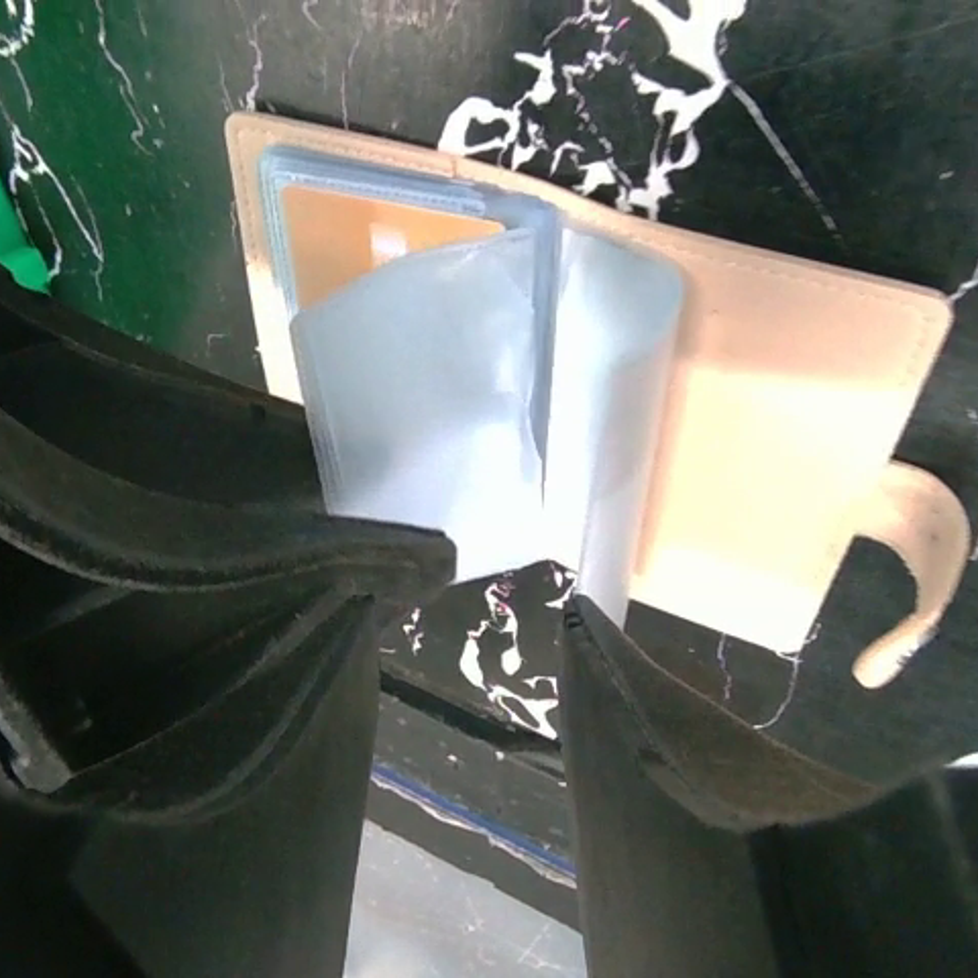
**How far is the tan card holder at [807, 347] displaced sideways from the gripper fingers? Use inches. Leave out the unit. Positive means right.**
+2.6

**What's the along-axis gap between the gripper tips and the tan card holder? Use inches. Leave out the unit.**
1.9

